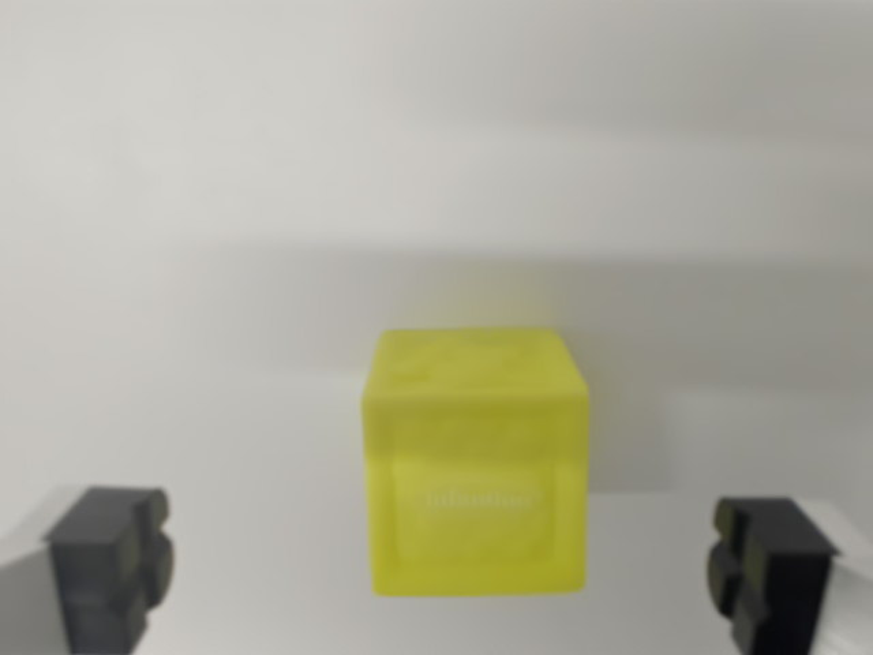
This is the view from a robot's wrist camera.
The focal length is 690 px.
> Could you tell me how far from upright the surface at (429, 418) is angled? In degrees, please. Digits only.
89
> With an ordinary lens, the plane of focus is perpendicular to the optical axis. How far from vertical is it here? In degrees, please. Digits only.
75
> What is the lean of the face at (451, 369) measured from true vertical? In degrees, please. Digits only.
3
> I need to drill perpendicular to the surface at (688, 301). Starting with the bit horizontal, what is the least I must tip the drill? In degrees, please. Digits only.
90
